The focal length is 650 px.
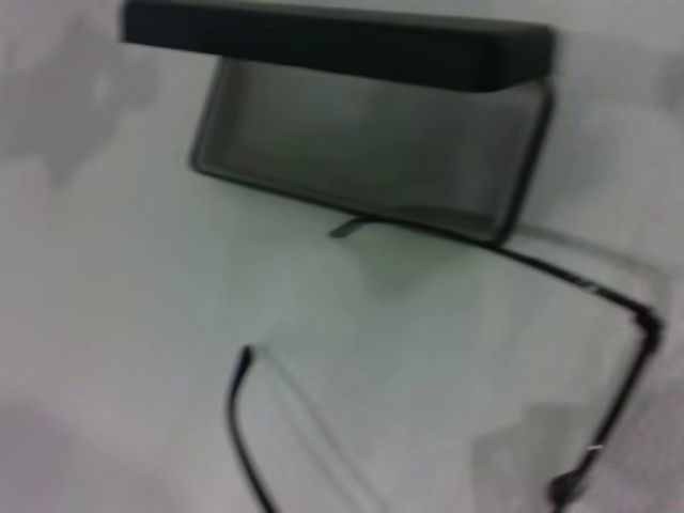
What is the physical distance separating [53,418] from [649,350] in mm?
285

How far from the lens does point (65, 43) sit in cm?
37.3

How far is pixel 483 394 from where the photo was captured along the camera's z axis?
24.2 centimetres

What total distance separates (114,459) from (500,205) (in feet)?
0.720

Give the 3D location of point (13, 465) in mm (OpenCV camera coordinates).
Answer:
(-179, 111, 348)

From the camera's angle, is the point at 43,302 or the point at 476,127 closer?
the point at 476,127

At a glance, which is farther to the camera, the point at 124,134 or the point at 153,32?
the point at 124,134

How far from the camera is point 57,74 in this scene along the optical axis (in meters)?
0.373

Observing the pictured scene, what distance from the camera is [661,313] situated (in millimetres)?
220

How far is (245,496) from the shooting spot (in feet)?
0.926

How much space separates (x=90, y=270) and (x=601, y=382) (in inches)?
9.97

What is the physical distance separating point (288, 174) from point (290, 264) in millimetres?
40

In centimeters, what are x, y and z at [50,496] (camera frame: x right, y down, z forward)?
(-15.2, 12.1, 33.3)

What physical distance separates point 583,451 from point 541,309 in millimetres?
51

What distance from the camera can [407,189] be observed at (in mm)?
264

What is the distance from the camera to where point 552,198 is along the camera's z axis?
0.240 metres

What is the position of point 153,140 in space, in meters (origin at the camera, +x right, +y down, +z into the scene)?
(-0.100, -0.060, 0.332)

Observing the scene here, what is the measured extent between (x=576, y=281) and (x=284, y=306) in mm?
122

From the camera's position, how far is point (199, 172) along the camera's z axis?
0.314m

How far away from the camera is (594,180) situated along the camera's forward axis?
0.235 meters

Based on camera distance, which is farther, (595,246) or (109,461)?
(109,461)
